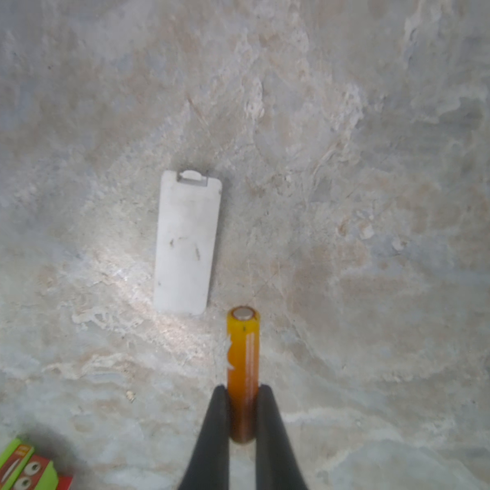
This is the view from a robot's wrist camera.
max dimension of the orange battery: 44 millimeters
